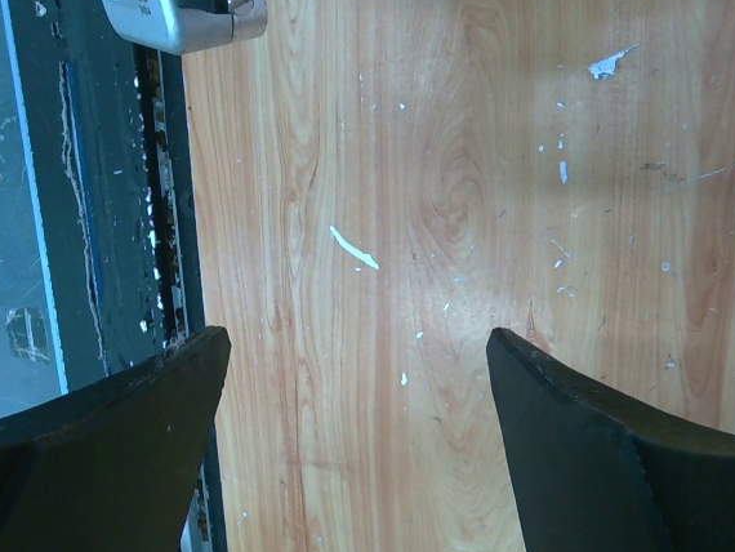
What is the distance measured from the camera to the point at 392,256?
24.8 centimetres

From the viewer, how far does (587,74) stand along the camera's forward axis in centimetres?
19.3

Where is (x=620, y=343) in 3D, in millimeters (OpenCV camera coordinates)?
(105, 28, 205)

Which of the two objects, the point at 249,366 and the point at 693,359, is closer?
the point at 693,359

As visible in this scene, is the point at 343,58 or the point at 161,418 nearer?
the point at 161,418

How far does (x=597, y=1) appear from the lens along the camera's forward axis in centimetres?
18.7

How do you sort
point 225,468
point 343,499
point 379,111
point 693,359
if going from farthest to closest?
point 225,468
point 343,499
point 379,111
point 693,359

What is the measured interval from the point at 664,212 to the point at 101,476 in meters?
0.199

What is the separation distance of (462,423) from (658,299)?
106 millimetres

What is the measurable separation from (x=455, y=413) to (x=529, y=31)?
17.5 centimetres

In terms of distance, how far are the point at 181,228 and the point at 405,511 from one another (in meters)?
0.219

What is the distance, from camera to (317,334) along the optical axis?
10.95 inches

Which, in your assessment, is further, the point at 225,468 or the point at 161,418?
the point at 225,468

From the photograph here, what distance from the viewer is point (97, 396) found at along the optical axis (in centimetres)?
9.3

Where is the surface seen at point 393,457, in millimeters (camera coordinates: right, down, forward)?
(14, 97, 269)

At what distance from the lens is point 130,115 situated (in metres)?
0.319

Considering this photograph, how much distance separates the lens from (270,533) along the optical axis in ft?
1.069

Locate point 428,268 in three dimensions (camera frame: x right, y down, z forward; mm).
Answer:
(29, -3, 240)

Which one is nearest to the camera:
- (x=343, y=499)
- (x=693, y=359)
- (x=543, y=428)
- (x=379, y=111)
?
(x=543, y=428)

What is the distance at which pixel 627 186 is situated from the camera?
193mm

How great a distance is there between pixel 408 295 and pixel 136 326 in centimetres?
21.1

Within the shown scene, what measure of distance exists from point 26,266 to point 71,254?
2.44 inches

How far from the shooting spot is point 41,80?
0.347m
